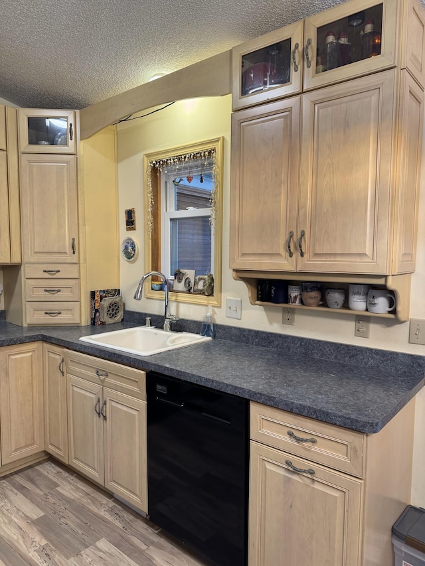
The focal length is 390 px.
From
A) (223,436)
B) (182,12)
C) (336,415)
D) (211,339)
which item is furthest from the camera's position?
(211,339)

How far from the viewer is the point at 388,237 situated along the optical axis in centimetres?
145

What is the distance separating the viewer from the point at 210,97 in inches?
83.5

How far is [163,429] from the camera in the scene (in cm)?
184

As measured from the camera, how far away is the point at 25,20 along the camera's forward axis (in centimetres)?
204

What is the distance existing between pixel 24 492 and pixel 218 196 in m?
2.12

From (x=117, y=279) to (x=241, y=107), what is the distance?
1.71 m

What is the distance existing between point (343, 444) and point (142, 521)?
1.35 m

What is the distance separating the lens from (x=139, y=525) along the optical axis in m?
2.05

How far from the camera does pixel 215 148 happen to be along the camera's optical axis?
2377mm

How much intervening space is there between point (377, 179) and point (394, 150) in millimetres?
114

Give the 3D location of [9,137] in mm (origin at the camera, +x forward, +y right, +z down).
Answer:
(2691, -1401, -1005)

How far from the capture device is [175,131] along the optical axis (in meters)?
2.59

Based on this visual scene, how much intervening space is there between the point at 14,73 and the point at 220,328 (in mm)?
2171

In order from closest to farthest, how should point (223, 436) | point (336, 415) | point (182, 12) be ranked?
point (336, 415) → point (223, 436) → point (182, 12)

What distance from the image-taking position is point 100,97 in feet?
9.59

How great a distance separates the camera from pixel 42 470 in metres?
2.58

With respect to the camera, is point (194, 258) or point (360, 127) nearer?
point (360, 127)

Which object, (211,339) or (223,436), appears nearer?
(223,436)

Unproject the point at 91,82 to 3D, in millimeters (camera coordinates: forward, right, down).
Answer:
(2689, -832, -1384)

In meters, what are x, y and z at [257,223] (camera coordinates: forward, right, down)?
(1.81, 0.21, -0.28)

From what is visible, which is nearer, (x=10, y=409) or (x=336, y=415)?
(x=336, y=415)

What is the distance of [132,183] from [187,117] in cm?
66
